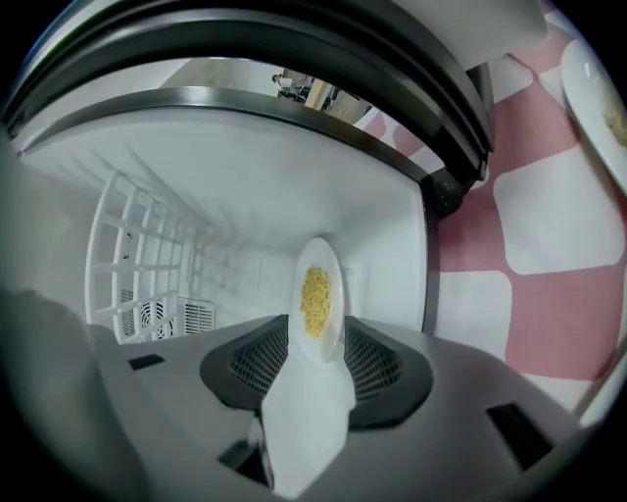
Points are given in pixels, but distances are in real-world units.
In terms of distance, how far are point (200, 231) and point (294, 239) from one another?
0.514ft

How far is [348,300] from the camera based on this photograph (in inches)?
5.17

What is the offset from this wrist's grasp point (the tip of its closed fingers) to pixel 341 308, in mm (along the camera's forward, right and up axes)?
(17, 31, -1)

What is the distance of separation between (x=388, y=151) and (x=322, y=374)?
0.229m

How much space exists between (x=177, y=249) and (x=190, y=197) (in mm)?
149

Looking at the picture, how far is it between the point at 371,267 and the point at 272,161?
0.334 ft

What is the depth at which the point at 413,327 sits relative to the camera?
7.7 centimetres

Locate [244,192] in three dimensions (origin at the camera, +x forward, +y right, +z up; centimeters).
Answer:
(9.9, -5.1, 4.0)

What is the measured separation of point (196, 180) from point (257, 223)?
3.38 inches

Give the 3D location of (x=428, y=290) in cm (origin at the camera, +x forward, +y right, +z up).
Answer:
(8.0, 7.4, -2.8)

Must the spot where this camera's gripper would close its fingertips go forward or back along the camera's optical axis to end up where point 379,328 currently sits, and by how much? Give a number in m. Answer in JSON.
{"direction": "back", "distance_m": 0.025}

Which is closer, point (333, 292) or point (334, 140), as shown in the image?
point (334, 140)

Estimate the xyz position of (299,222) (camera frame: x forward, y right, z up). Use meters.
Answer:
(0.156, -0.016, 0.027)

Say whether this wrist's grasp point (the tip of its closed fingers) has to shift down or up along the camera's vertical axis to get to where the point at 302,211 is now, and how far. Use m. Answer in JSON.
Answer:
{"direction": "up", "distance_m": 0.085}

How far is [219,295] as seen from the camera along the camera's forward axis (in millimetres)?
213

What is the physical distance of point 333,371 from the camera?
13.1 centimetres

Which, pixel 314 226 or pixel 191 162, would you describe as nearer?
pixel 191 162

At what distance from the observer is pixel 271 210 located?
0.422 feet

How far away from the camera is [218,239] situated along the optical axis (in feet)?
0.723

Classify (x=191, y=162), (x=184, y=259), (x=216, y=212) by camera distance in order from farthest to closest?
(x=184, y=259) → (x=216, y=212) → (x=191, y=162)

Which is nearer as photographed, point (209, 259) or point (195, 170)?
point (195, 170)

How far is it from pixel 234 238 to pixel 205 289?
0.098 m

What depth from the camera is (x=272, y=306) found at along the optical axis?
24.1 centimetres

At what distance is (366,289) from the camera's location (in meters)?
0.115

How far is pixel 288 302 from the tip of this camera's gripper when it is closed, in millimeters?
157

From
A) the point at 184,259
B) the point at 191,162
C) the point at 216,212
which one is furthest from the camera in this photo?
the point at 184,259

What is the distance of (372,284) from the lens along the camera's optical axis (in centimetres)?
11.1
